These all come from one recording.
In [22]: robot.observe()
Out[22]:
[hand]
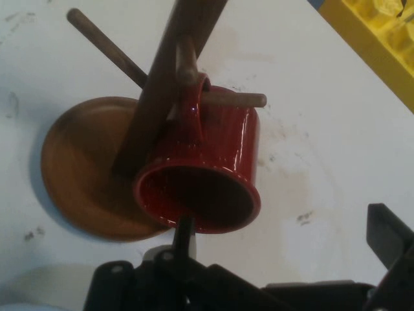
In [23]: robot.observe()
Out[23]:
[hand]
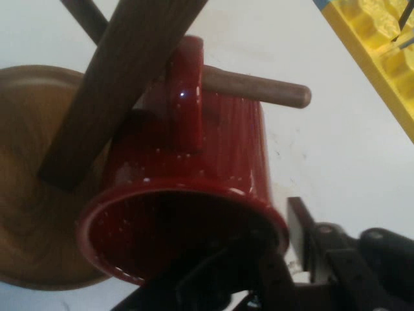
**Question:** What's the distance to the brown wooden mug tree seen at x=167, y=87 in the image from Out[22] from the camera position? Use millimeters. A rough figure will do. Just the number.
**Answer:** 253

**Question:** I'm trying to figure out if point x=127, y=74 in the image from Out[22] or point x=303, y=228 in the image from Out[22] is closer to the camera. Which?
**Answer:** point x=127, y=74 in the image from Out[22]

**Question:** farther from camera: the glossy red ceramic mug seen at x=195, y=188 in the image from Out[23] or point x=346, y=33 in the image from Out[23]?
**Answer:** point x=346, y=33 in the image from Out[23]

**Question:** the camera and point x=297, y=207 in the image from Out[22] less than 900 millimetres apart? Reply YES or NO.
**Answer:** YES

